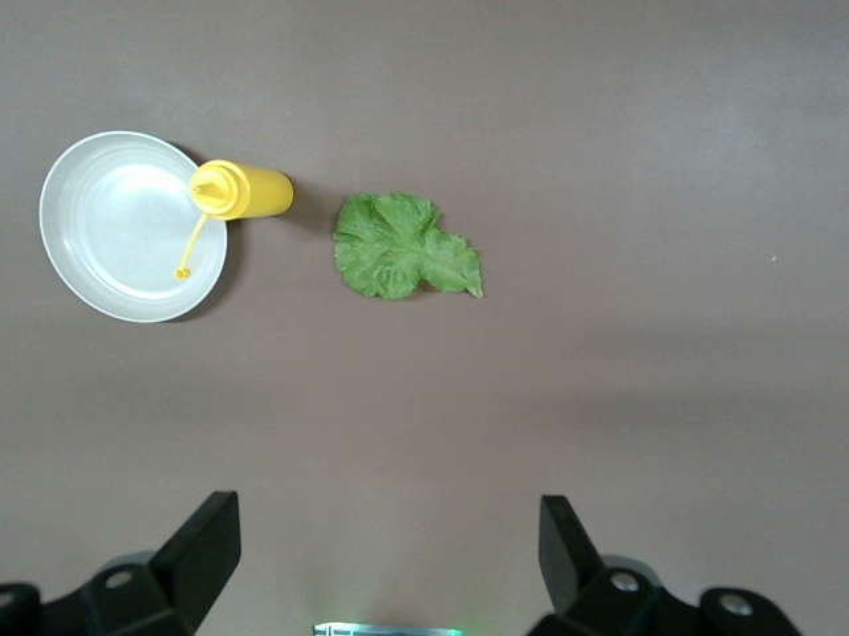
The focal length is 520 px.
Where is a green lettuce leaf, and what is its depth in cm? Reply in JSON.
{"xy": [390, 244], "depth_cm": 54.3}
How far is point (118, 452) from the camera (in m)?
0.62
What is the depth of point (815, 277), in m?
0.55
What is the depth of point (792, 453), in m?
0.59
